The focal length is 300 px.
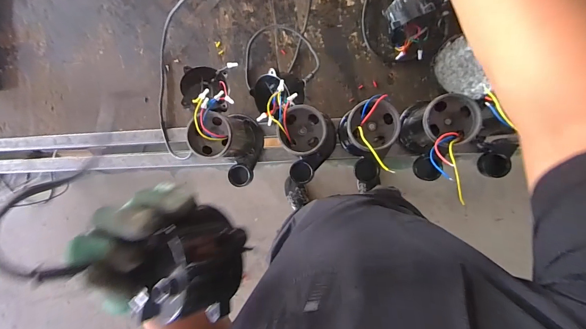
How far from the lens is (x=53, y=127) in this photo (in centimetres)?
80.7

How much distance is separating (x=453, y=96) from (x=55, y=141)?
970mm

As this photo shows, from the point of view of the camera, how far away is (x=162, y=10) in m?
0.765

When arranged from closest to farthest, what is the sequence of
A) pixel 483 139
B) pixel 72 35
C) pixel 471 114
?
pixel 471 114, pixel 483 139, pixel 72 35

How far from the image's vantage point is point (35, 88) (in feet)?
2.667

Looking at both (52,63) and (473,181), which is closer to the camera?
(52,63)

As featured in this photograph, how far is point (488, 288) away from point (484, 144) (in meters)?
0.471

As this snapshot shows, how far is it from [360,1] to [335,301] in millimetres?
671

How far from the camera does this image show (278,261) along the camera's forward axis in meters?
0.366

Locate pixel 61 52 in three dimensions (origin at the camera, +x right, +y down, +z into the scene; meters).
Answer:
(-0.619, -0.300, 0.792)

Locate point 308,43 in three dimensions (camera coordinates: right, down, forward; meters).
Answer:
(0.037, -0.283, 0.692)

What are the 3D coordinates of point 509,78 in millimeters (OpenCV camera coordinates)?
(204, -81, 279)

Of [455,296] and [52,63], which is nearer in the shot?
[455,296]

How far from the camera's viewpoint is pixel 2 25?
0.808 meters

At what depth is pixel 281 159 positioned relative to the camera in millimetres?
735

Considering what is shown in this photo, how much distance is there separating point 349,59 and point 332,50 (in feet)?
0.153

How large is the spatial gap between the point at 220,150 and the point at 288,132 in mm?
137

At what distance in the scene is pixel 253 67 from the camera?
730 millimetres

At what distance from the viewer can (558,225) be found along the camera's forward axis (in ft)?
0.777

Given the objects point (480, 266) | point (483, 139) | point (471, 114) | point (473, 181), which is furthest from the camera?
point (473, 181)

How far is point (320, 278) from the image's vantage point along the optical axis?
0.313 m

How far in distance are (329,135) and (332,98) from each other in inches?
3.63

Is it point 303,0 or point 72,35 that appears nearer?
point 303,0
